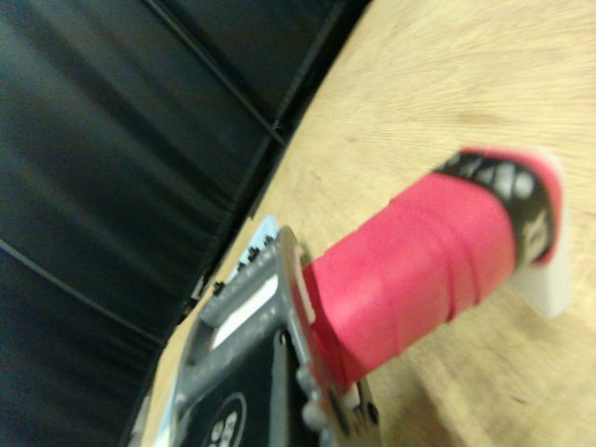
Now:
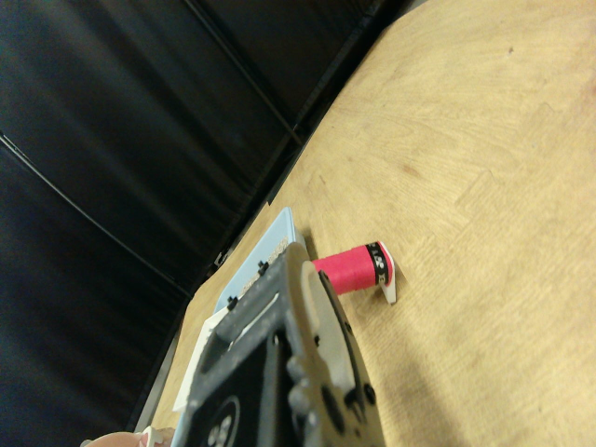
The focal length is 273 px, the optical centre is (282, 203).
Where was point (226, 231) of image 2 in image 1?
[203, 259]
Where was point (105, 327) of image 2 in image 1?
[53, 400]
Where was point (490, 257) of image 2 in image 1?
out of view
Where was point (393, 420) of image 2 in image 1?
out of view
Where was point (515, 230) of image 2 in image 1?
out of view
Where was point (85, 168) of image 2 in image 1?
[14, 195]
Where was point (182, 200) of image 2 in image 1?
[143, 226]
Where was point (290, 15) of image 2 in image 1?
out of view
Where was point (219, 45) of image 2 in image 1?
[173, 32]
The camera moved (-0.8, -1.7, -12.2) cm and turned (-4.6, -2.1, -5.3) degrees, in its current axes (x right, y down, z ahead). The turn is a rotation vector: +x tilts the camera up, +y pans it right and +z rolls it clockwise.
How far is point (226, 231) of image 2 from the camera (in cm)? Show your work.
Same point in image 1: (203, 259)
Lens distortion: small
Corrected for the turn = (203, 259) rotated by (4.6, 2.1, 5.3) degrees = (211, 229)
Parallax in x = 211 - 226 = -15 px
Pixels from centre = 211 - 282 = -71 px
Depth = (focal length * move right - pixels from centre * move ahead) / parallax = (273 * (-0.8) - (-71) * (-12.2)) / (-15) = (-218.4 - 866.2) / (-15) = -1084.6 / (-15) = 72.3 cm
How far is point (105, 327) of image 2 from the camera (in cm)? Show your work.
Same point in image 1: (53, 400)
Lens distortion: too large to triangulate
Estimated depth ~ 63.4 cm
